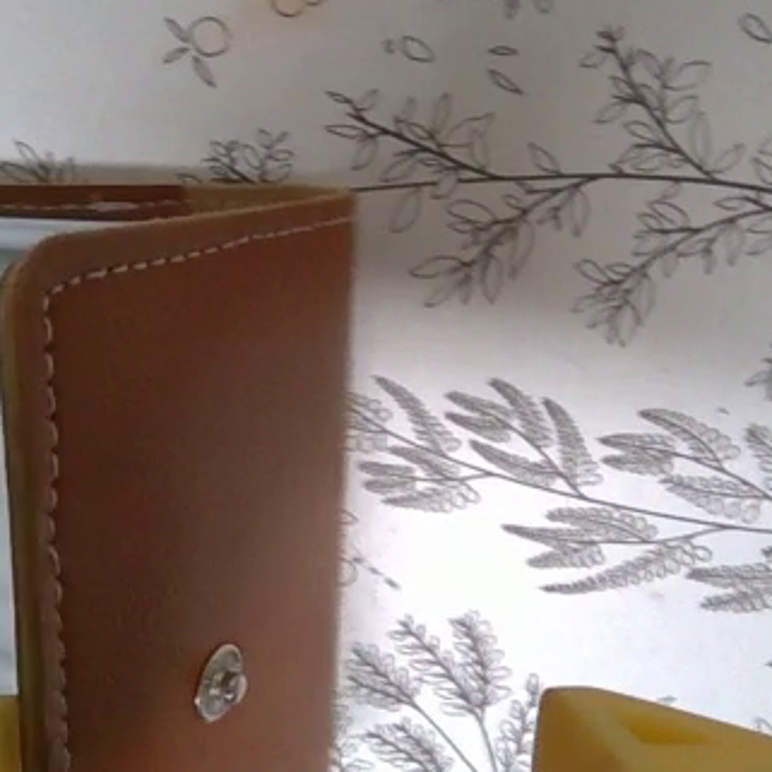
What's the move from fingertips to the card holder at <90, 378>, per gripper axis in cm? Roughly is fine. Left: 2 centimetres, up: 3 centimetres, forward: 1 centimetre
